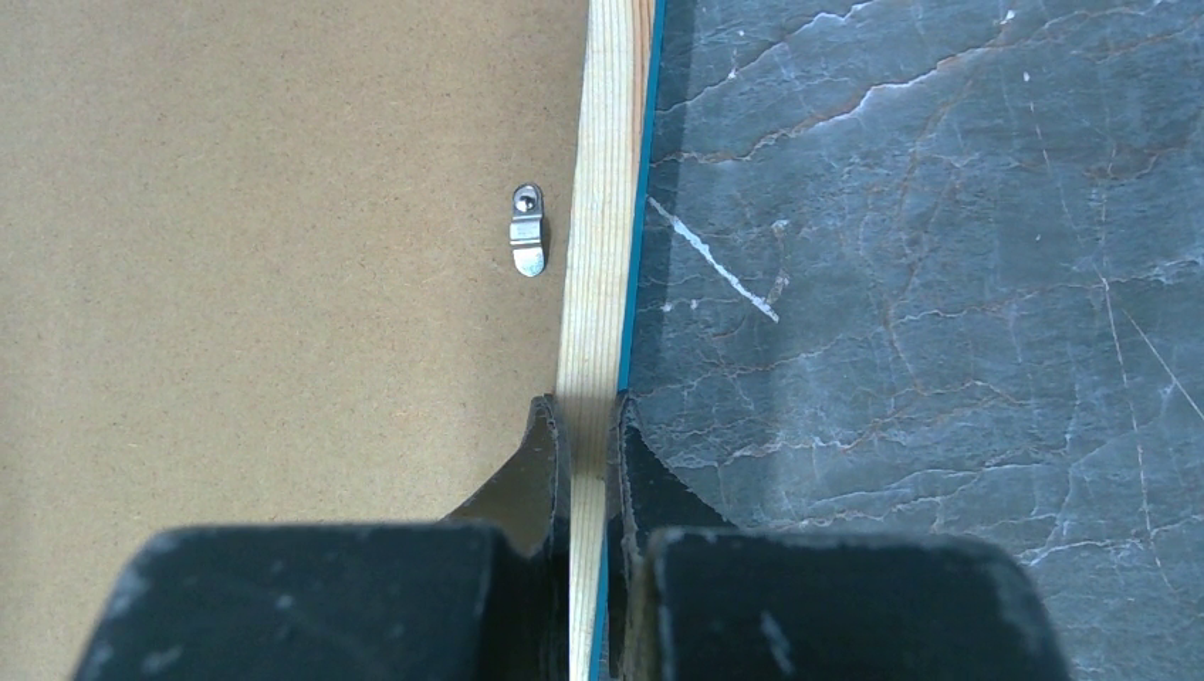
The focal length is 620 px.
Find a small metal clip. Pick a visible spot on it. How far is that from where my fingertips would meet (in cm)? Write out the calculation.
Where the fingertips would meet: at (592, 411), depth ≈ 15.0 cm
Small metal clip: at (528, 197), depth ≈ 15.6 cm
Ahead = object depth - fingertip depth = 15.6 - 15.0 = 0.6 cm
Right of the fingertips ≈ -1.6 cm
Down from the fingertips ≈ -5.4 cm
Total distance = √(ahead² + right² + down²) = √(0.6² + (-1.6)² + (-5.4)²) = 5.7 cm
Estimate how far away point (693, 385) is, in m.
0.159
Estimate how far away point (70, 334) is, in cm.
17.7
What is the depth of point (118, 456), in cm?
17.8
